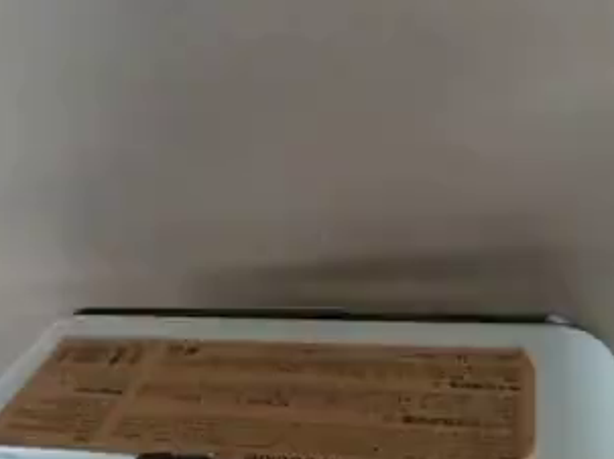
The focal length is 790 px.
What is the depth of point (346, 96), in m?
0.229
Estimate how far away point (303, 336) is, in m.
0.254
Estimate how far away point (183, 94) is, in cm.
24.6
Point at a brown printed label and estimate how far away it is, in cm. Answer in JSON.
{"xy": [430, 421], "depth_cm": 20.4}
